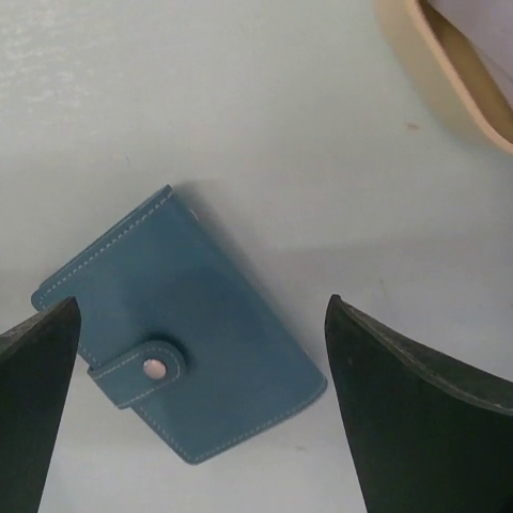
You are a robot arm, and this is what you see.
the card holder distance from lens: 183 millimetres.
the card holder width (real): 103 millimetres.
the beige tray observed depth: 121 millimetres.
